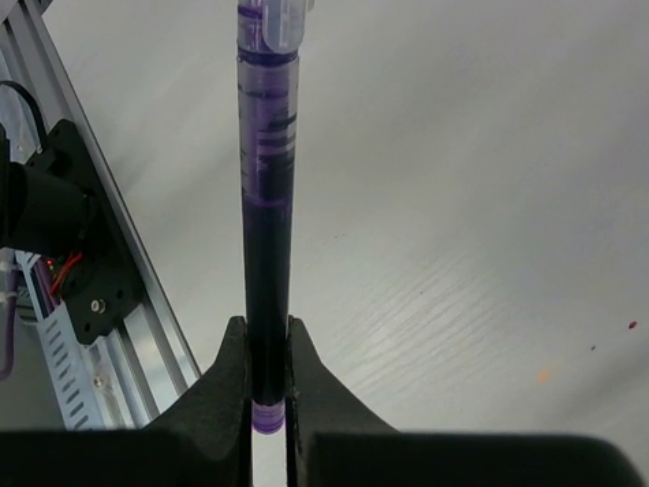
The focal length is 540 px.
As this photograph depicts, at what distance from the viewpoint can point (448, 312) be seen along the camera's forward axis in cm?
26.6

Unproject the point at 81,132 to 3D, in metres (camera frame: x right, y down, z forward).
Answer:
(-0.211, -0.097, 0.448)

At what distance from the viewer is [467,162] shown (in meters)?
0.278

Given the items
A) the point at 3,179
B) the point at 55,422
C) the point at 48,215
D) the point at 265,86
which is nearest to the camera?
the point at 265,86

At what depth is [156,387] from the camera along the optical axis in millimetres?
346

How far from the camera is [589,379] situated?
0.232 meters

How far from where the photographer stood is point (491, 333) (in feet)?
0.835

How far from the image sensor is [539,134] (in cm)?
26.4

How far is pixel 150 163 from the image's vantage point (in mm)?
396

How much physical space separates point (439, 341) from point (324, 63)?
0.601 ft

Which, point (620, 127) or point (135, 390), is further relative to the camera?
point (135, 390)

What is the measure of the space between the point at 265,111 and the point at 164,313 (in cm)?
29.8

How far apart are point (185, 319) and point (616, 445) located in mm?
247

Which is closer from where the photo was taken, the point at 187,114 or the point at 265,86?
the point at 265,86

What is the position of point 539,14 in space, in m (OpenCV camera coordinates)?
(0.106, -0.114, 0.277)

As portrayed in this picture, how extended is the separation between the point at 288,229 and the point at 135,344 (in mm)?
299

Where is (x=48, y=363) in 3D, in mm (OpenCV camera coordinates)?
(-221, 96, 406)

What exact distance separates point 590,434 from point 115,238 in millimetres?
317

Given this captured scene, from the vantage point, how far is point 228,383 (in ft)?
0.318

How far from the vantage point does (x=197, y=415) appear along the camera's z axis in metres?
0.082

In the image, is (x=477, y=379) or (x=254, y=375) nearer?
(x=254, y=375)

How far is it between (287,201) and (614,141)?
205 millimetres

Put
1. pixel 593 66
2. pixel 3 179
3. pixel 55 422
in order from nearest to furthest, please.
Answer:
1. pixel 593 66
2. pixel 3 179
3. pixel 55 422
